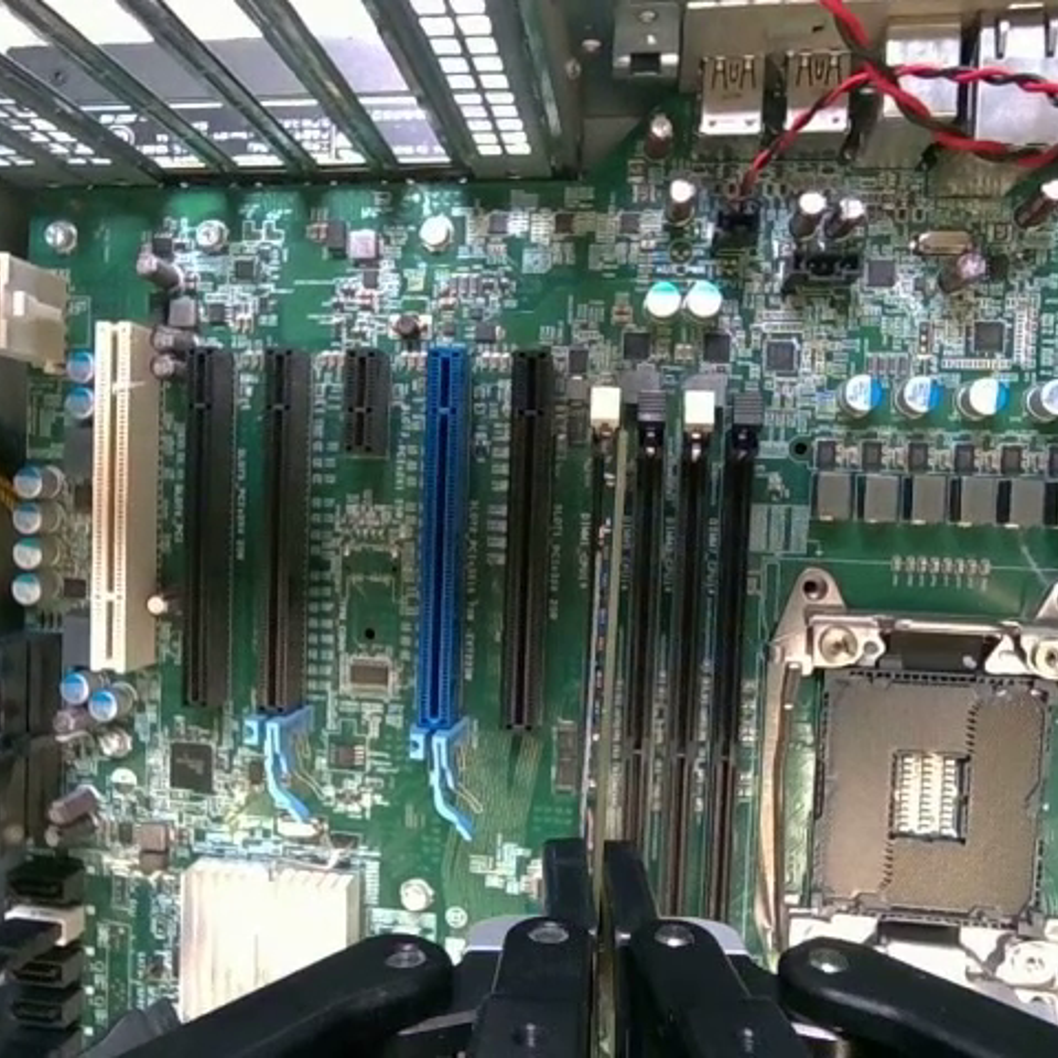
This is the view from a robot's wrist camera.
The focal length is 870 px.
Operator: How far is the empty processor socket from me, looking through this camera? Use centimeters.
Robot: 20.1 cm
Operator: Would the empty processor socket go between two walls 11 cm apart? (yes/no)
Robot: yes
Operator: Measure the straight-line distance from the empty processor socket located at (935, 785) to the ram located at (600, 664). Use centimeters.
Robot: 8.3 cm
